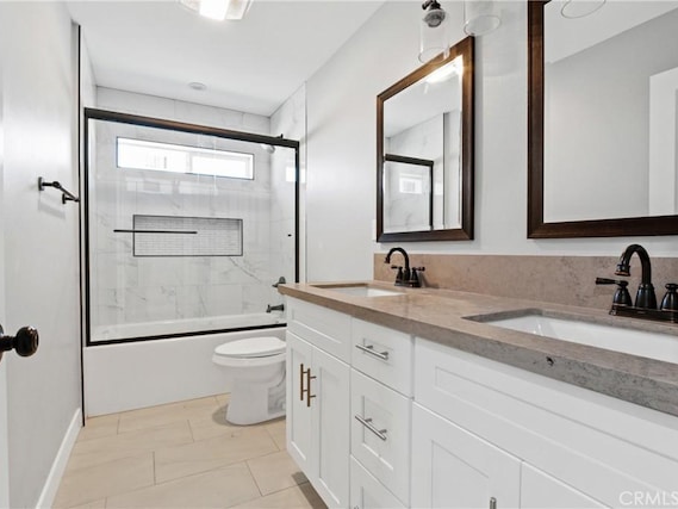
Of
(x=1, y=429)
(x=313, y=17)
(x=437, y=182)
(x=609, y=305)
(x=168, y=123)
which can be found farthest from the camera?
(x=168, y=123)

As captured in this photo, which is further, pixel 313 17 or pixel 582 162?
pixel 313 17

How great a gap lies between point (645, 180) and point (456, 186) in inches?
27.2

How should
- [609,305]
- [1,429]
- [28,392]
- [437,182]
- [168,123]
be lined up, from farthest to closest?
1. [168,123]
2. [437,182]
3. [28,392]
4. [609,305]
5. [1,429]

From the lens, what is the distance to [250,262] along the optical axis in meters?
3.55

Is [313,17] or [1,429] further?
[313,17]

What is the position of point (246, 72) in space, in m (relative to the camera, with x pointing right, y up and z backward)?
(-0.72, 1.41, -2.88)

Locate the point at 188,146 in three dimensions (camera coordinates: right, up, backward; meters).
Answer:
(-1.31, 0.95, -3.25)

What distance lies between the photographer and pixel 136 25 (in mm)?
2288

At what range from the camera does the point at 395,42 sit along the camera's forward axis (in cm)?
200

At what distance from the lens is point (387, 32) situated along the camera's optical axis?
2.04 meters

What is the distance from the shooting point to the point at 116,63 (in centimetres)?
277

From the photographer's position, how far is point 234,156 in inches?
135

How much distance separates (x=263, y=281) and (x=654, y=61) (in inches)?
120

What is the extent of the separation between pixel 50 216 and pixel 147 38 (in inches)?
57.5

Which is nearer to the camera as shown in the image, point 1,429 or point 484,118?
point 1,429

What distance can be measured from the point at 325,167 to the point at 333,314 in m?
1.64

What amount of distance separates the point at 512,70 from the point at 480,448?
51.2 inches

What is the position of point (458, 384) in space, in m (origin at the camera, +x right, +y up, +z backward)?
(0.27, -0.29, -0.83)

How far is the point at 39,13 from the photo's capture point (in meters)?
1.53

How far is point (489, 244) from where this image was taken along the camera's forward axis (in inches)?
58.1

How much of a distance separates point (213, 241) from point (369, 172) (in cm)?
187

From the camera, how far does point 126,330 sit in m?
2.98
